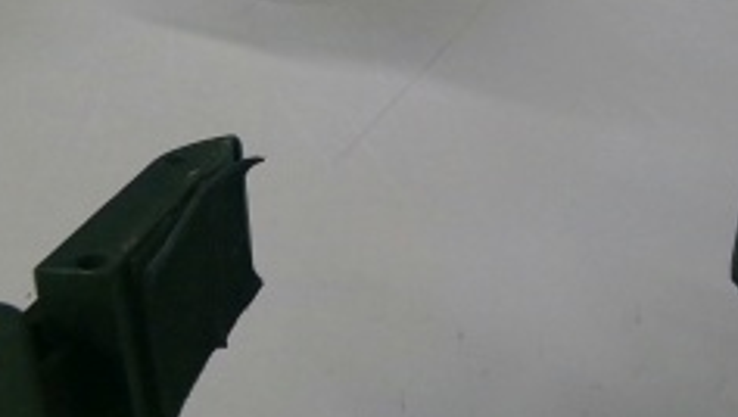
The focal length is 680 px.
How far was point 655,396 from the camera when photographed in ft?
0.497

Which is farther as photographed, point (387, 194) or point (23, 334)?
point (387, 194)

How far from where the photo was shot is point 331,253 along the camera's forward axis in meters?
0.208

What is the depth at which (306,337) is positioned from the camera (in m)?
0.190

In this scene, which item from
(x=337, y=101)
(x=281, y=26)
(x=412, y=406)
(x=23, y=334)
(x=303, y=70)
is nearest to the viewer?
(x=23, y=334)

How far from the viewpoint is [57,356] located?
0.073m

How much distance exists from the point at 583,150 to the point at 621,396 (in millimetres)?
84

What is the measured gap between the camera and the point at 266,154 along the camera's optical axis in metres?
0.251

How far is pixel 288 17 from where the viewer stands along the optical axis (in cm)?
31.9

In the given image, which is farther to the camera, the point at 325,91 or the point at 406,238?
the point at 325,91

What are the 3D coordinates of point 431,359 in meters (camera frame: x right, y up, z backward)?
(0.016, -0.038, -0.175)

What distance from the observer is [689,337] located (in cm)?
15.8

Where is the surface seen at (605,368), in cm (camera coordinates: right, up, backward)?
(5.7, -3.8, -15.9)

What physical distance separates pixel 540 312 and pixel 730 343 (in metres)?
0.046

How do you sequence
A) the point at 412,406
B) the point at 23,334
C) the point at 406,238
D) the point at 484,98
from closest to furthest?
the point at 23,334, the point at 412,406, the point at 406,238, the point at 484,98

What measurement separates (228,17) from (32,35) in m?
0.118

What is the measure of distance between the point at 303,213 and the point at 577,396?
10.6 centimetres

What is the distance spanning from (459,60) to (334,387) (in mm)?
140

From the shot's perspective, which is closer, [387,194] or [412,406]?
[412,406]

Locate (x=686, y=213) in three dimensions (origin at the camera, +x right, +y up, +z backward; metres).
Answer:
(0.089, -0.001, -0.182)

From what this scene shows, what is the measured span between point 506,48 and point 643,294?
0.124 m

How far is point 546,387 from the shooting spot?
161 millimetres

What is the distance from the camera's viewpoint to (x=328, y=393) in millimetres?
176
